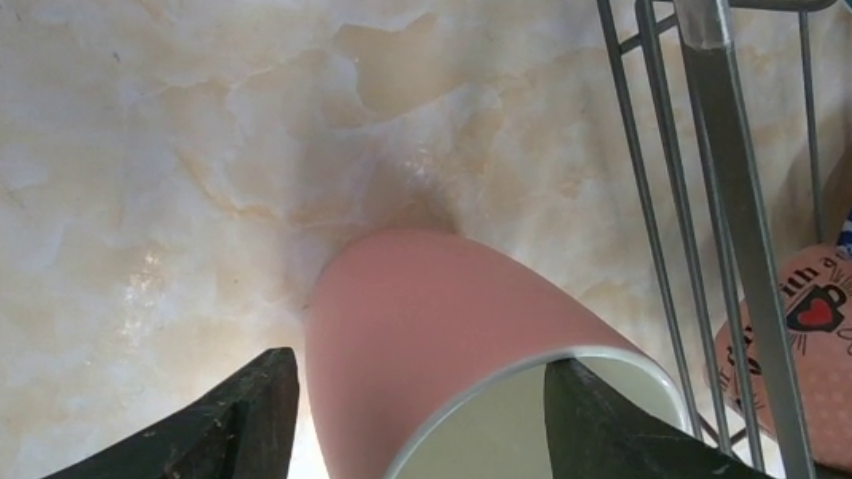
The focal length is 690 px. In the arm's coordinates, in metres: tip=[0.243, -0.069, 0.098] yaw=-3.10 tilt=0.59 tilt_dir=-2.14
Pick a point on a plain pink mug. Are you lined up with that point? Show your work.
Plain pink mug: at (430, 347)
Spot straight below the gripper: (411, 365)
Gap right in the picture ~ 0.002 m
Gap up in the picture ~ 0.007 m
Picture right, in the arm's axes = (cos(yaw), sin(yaw)) = (cos(-3.10), sin(-3.10)) = (-0.999, -0.042)
Picture up, in the arm's axes = (-sin(yaw), cos(yaw)) = (0.042, -0.999)
Move = gap right * picture right + gap up * picture up = 0.002 * (-0.999, -0.042) + 0.007 * (0.042, -0.999) = (-0.002, -0.007) m
New position = tip + move = (0.243, -0.069) + (-0.002, -0.007) = (0.241, -0.076) m
Length of the move = sqrt((-0.002)**2 + (-0.007)**2) = 0.007 m
Lined up (within 0.02 m)? 0.007 < 0.02, so yes
